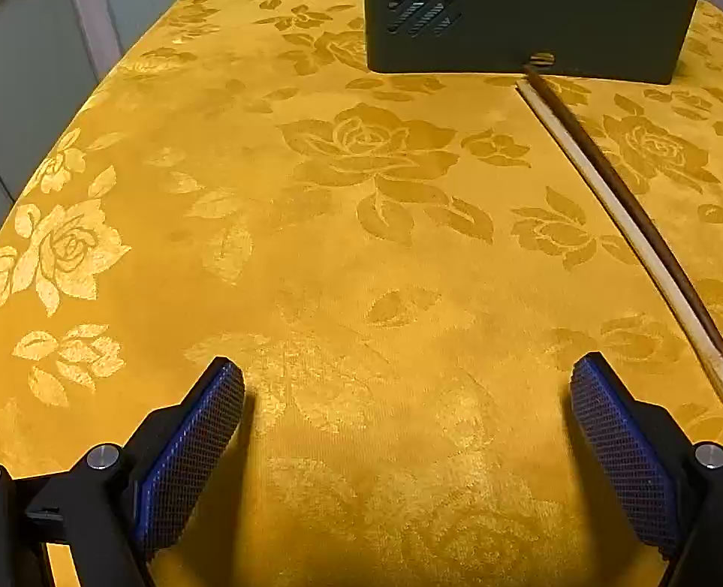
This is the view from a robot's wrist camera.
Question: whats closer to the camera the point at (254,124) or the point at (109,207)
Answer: The point at (109,207)

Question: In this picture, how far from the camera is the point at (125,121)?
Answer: 0.232 m

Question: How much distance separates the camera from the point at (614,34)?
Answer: 0.214 m

